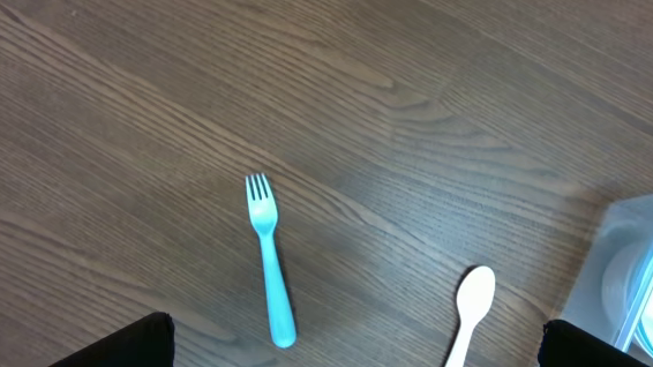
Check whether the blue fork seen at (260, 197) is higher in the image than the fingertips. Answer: Yes.
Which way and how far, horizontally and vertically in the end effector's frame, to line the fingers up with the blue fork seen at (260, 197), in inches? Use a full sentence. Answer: To line the gripper up with the blue fork seen at (260, 197) in its own frame, it should move 3.6 inches left and 3.1 inches down.
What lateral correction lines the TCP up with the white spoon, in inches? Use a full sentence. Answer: Measured sideways from the fingers, the position of the white spoon is 4.2 inches right.
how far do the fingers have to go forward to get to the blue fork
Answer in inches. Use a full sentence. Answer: Along the tool axis, the blue fork sits beyond the tool tip by 9.4 inches.
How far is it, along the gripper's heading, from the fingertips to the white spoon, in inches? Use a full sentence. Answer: The approach-axis offset between the TCP and the white spoon is 8.0 inches.
